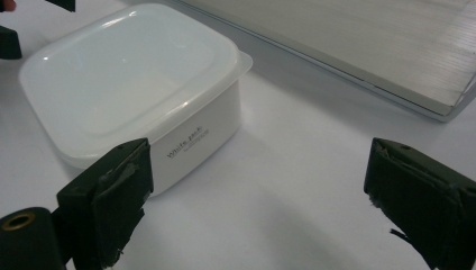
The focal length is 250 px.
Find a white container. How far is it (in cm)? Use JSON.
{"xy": [90, 75], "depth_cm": 15.4}
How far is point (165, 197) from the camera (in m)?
0.17
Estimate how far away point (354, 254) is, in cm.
13.4
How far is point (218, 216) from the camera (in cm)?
15.4
